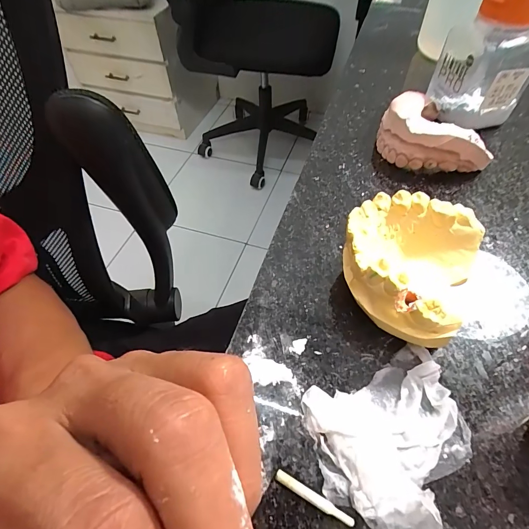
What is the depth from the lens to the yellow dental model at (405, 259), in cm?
13.6
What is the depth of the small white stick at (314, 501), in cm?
10.4
